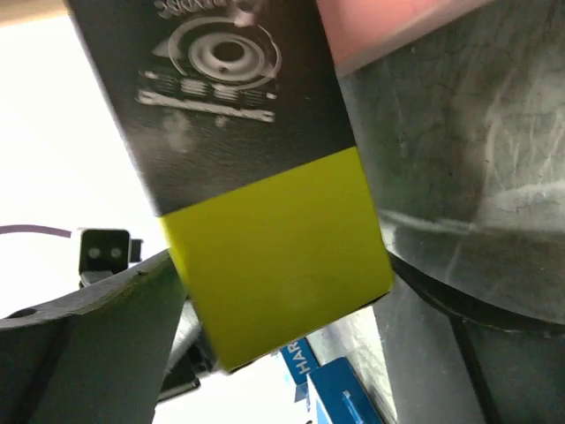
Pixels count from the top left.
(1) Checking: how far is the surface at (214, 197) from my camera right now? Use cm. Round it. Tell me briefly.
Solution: The camera is separated from the surface at (214, 197) by 9 centimetres.
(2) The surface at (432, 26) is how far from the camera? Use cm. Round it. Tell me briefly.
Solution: The depth of the surface at (432, 26) is 7 centimetres.
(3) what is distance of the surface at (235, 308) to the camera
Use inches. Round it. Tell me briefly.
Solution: The estimated depth of the surface at (235, 308) from the camera is 4 inches.
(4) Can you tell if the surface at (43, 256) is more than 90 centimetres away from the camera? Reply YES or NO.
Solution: NO
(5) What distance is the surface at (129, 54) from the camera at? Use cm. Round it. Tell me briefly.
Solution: The surface at (129, 54) sits 8 centimetres from the camera.
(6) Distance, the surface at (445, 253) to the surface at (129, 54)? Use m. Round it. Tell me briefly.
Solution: The distance of the surface at (445, 253) from the surface at (129, 54) is about 0.11 metres.
